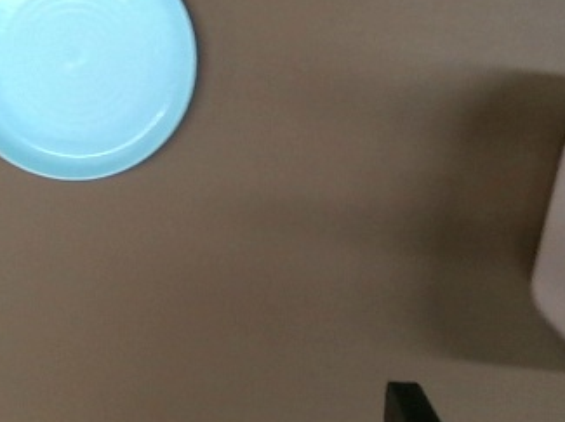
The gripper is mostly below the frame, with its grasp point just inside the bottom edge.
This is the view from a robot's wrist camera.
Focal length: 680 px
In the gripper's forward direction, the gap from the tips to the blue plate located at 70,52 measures 362 millimeters.
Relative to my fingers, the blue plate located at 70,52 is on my left.
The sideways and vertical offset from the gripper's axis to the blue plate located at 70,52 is 111 millimeters left and 117 millimeters up.
